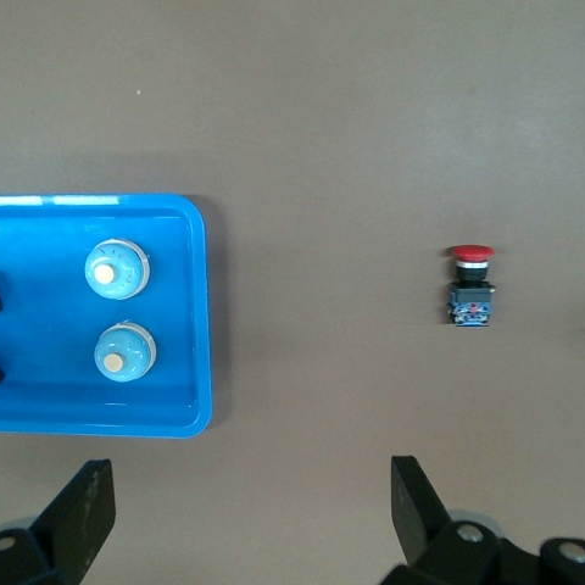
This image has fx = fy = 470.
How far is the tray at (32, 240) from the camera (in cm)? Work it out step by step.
True span ≈ 26.2 cm
Opposite edges: (53, 195), (55, 431)
Span in pixels = √((55 - 53)² + (431 - 195)²) = 236 px
Distance = focal length · true span / span in pixels = 470 · 26.2 / 236 = 52.2 cm
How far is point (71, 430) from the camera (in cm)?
52.6
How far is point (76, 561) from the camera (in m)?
0.12
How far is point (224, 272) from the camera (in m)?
0.51
